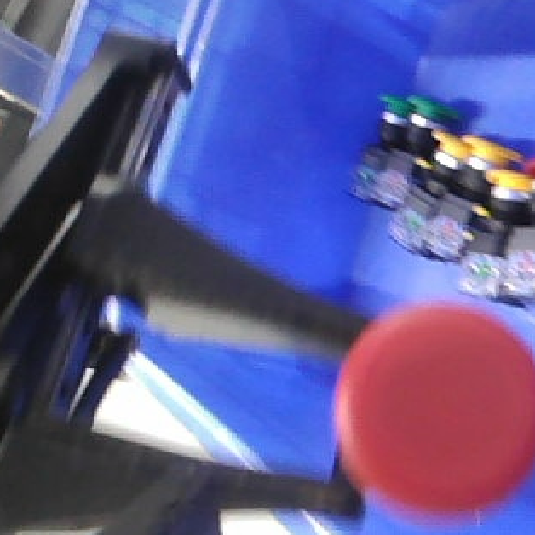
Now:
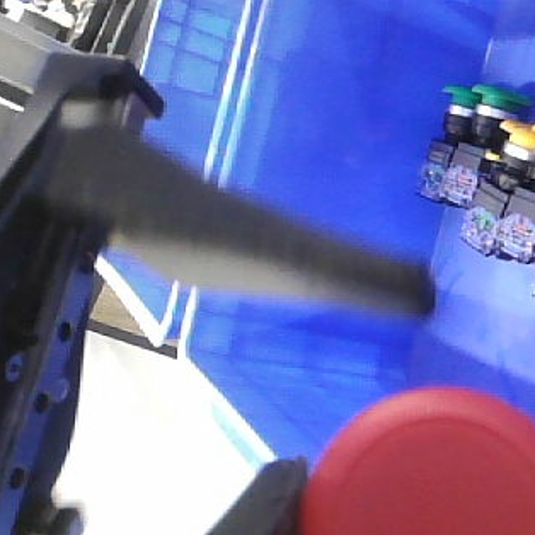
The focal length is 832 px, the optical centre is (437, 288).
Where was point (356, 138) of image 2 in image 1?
[293, 137]
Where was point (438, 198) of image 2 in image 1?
[369, 199]
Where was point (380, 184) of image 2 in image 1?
[313, 182]
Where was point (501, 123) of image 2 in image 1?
[433, 133]
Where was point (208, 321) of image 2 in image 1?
hidden
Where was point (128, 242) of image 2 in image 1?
moved
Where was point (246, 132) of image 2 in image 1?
[188, 121]
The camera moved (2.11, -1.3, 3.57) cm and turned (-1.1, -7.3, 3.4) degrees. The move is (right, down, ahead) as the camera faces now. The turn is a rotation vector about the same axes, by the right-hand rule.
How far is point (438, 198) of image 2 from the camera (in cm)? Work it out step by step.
In image 1: (369, 199)
Lens distortion: small
With the camera's turn undone = (369, 199) rotated by (1.1, 7.3, -3.4) degrees = (469, 184)
Disparity in x = 469 - 438 = 31 px
Pixels from centre = 469 - 437 = 32 px
Depth = (focal length · move right - pixels from centre · move ahead) / disparity = (832 · 2.11 - 32 · 3.57) / 31 = (1755.52 - 114.24) / 31 = 1641.28 / 31 = 52.9 cm
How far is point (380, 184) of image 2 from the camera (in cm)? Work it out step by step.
In image 1: (313, 182)
Lens distortion: small
With the camera's turn undone = (313, 182) rotated by (1.1, 7.3, -3.4) degrees = (413, 171)
Disparity in x = 413 - 380 = 33 px
Pixels from centre = 413 - 437 = -24 px
Depth = (focal length · move right - pixels from centre · move ahead) / disparity = (832 · 2.11 - (-24) · 3.57) / 33 = (1755.52 - (-85.68)) / 33 = 1841.2 / 33 = 55.8 cm
